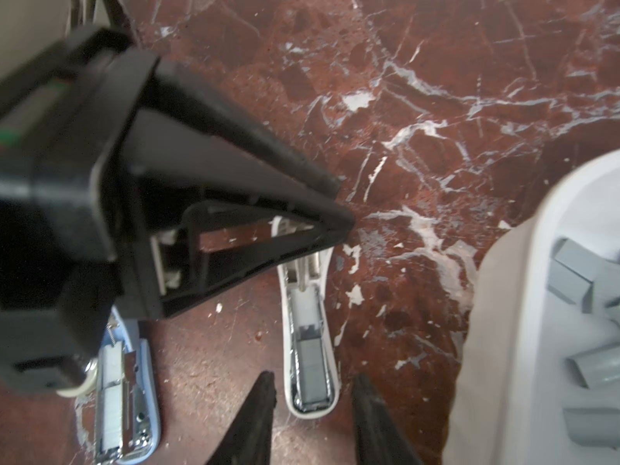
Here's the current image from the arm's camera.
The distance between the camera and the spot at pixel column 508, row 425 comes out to 77 mm.
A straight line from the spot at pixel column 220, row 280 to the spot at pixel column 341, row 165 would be 109 mm long.
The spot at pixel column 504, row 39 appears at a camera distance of 181 mm.
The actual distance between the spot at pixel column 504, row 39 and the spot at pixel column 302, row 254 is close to 203 mm.
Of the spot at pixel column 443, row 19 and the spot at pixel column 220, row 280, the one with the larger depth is the spot at pixel column 443, row 19.
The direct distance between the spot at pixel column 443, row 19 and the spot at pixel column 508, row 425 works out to 231 mm.
